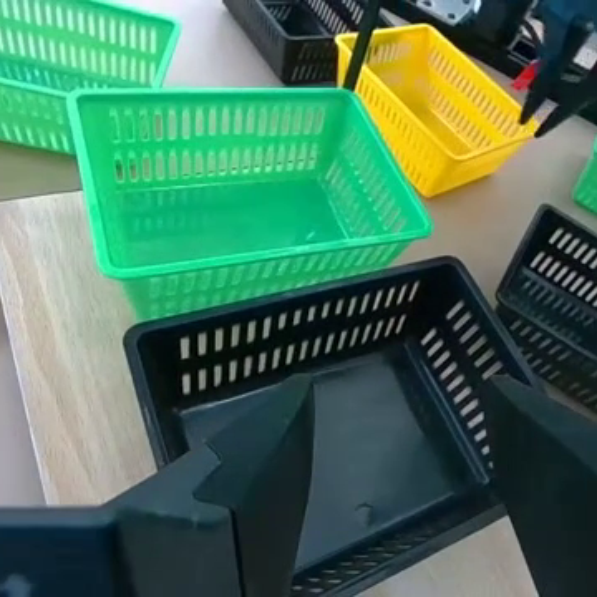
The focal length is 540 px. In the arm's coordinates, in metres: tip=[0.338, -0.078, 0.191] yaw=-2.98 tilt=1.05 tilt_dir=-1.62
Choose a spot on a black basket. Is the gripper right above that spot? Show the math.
Black basket: pixel (334, 413)
Going straight down, the gripper lands at: (238, 578)
Error right in the picture ≈ 0.033 m
Error up in the picture ≈ 0.071 m
Picture right, in the arm's axes = (cos(yaw), sin(yaw)) = (cos(-2.98), sin(-2.98)) = (-0.987, -0.161)
Picture up, in the arm's axes = (-sin(yaw), cos(yaw)) = (0.161, -0.987)
Move = error right × picture right + error up × picture up = 0.033 × (-0.987, -0.161) + 0.071 × (0.161, -0.987) = (-0.021, -0.075) m
Goal = tip + move = (0.338, -0.078) + (-0.021, -0.075) = (0.317, -0.153) m
Distance to move = √((-0.021)² + (-0.075)²) = 0.078 m
Lined up (within 0.02 m)? 0.078 ≥ 0.02, so no
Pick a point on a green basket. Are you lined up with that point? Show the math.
Green basket: pixel (239, 189)
Going straight down, the gripper lands at: (238, 578)
Error right in the picture ≈ -0.034 m
Error up in the picture ≈ 0.202 m
Picture right, in the arm's axes = (cos(yaw), sin(yaw)) = (cos(-2.98), sin(-2.98)) = (-0.987, -0.161)
Picture up, in the arm's axes = (-sin(yaw), cos(yaw)) = (0.161, -0.987)
Move = error right × picture right + error up × picture up = -0.034 × (-0.987, -0.161) + 0.202 × (0.161, -0.987) = (0.066, -0.194) m
Goal = tip + move = (0.338, -0.078) + (0.066, -0.194) = (0.404, -0.272) m
Distance to move = √(0.066² + (-0.194)²) = 0.205 m
Lined up (within 0.02 m)? 0.205 ≥ 0.02, so no
